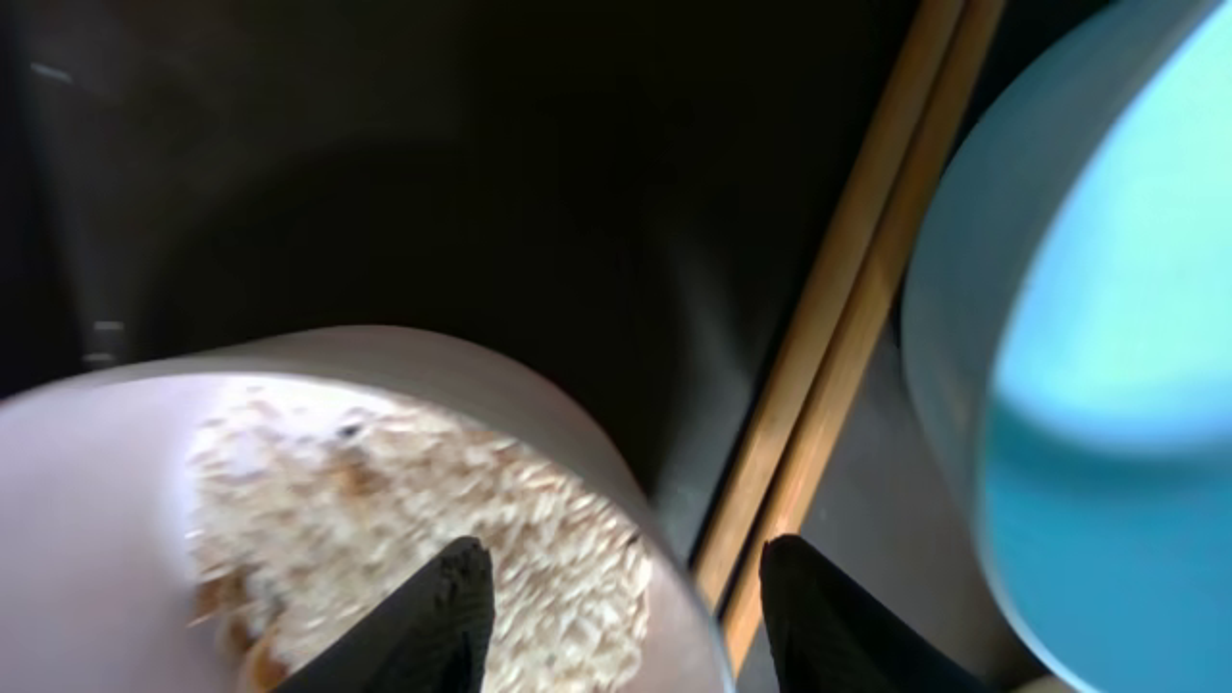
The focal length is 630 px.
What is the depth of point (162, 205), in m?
0.106
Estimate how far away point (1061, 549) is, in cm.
11.2
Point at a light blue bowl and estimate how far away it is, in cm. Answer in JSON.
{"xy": [1067, 305], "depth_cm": 11.6}
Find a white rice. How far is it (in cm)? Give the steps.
Position in the image: (335, 503)
Endpoints: (194, 514), (649, 562)
Size in pixels = sqrt((649 - 194)^2 + (562 - 514)^2) = 458 px
Physical size: about 9.0 cm
Depth = focal length * physical size / size in pixels = 630 * 9.0 / 458 = 12.4 cm
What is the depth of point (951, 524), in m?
0.135
